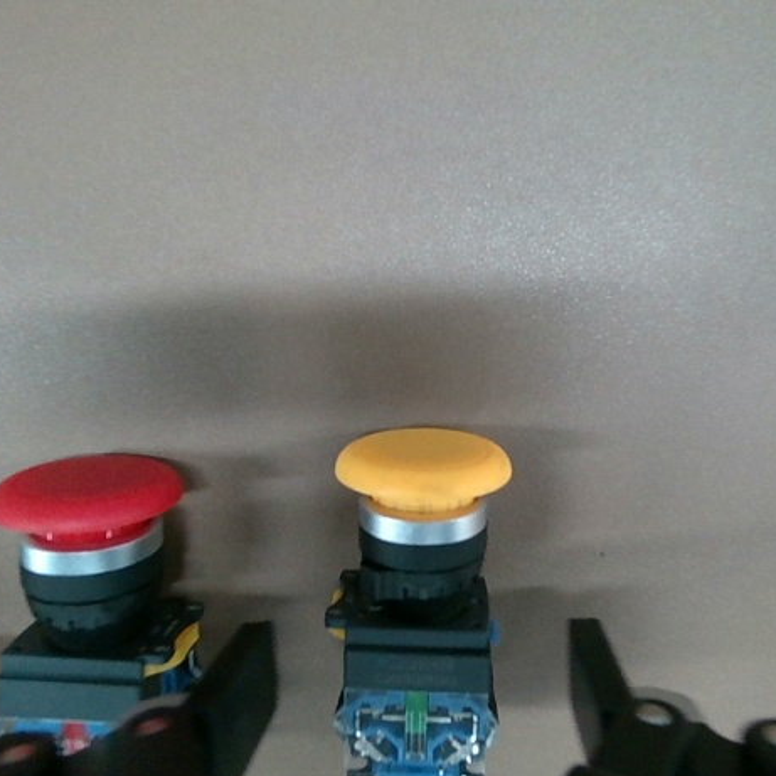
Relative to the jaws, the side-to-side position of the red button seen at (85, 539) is 7 centimeters left.
